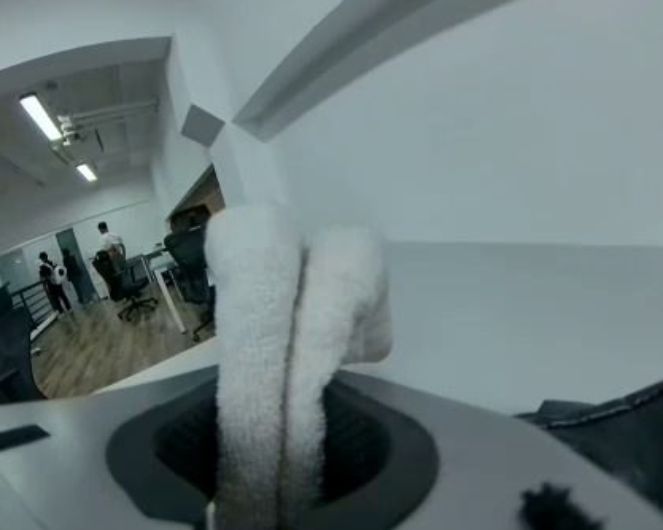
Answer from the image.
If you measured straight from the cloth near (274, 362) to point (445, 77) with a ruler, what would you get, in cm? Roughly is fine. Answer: 77
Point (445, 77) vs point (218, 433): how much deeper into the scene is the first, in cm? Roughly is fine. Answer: 45
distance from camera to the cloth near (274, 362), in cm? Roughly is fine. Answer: 7
